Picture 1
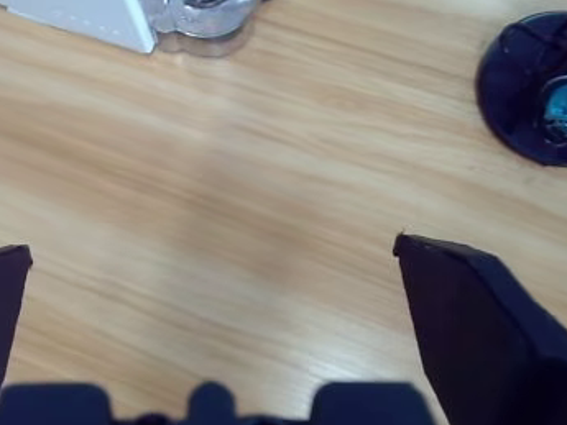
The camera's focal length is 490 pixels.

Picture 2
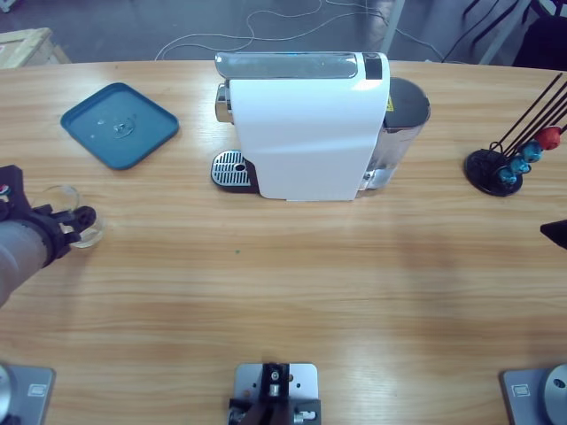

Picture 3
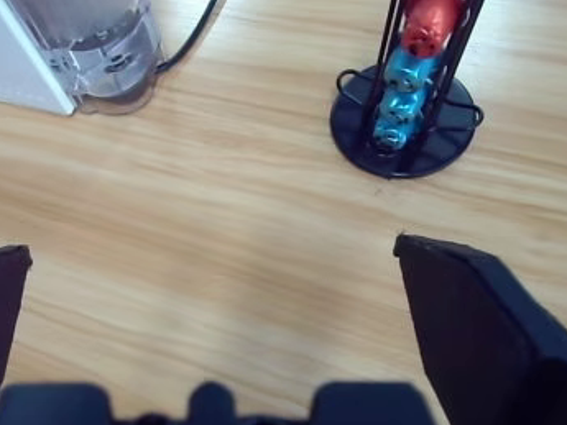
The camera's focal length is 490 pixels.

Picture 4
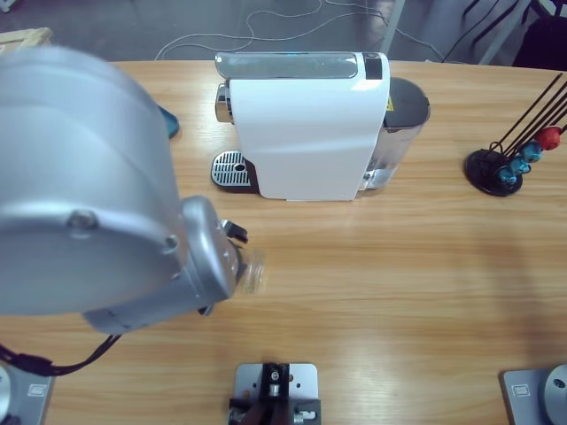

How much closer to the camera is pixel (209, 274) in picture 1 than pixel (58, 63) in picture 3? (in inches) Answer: 2.0 inches
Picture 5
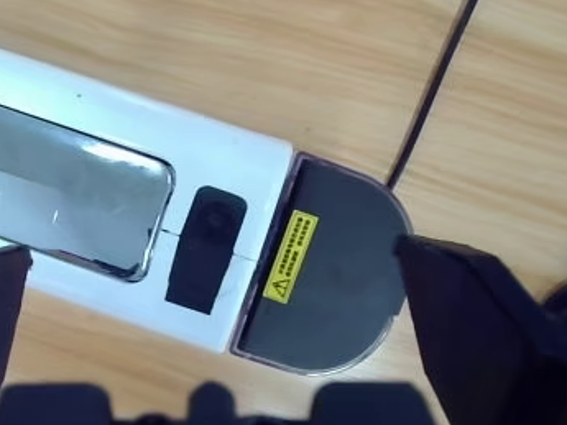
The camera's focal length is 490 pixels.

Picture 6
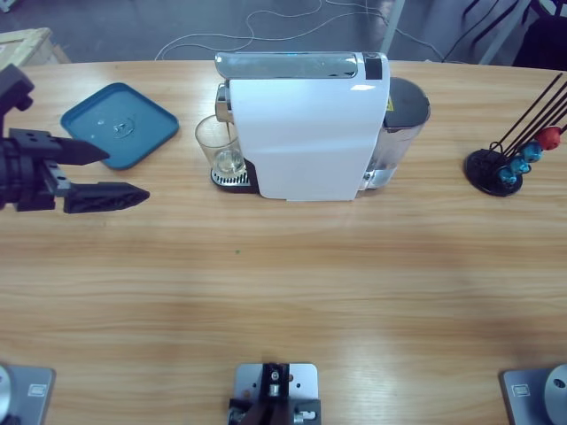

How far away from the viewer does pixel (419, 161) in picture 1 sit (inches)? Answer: roughly 14.2 inches
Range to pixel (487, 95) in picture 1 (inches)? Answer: roughly 14.4 inches
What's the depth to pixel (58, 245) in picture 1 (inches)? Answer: roughly 13.2 inches
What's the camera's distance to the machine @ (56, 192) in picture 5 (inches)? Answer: roughly 7.1 inches
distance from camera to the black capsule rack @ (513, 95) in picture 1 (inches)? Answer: roughly 14.3 inches
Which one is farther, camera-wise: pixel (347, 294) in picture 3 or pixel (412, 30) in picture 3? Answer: pixel (347, 294) in picture 3
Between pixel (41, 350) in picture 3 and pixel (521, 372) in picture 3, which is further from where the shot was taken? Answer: pixel (41, 350) in picture 3
